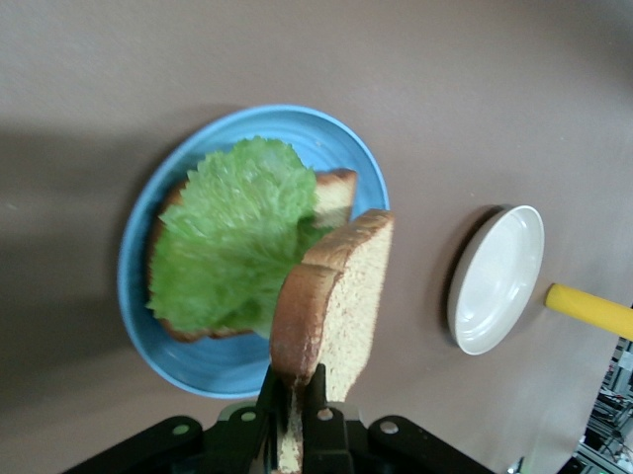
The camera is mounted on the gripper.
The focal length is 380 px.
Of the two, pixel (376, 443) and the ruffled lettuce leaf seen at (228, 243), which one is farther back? It would be the ruffled lettuce leaf seen at (228, 243).
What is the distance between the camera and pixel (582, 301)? Roughly 0.640 m from the viewpoint.
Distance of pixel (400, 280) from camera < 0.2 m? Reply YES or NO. NO.
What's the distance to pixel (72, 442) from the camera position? It's about 0.230 m away.
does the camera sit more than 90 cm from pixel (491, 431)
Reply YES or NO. NO.
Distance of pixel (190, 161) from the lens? Maybe 0.211 m.
